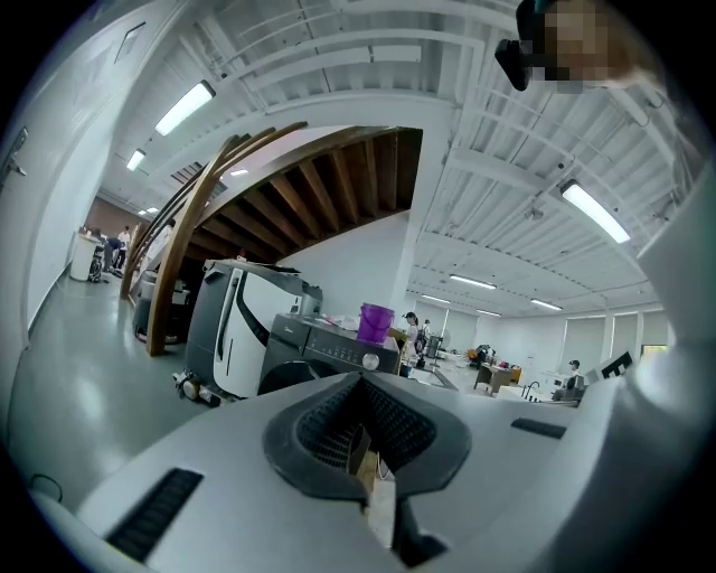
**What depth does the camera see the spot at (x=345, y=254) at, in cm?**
216.3 cm

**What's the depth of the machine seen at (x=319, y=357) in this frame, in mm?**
666 mm

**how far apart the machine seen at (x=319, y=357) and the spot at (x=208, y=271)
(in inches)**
37.9 in

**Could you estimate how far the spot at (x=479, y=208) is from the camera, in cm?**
175.5 cm

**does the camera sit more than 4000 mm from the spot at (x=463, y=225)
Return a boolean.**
False

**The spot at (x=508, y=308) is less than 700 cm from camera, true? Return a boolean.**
True

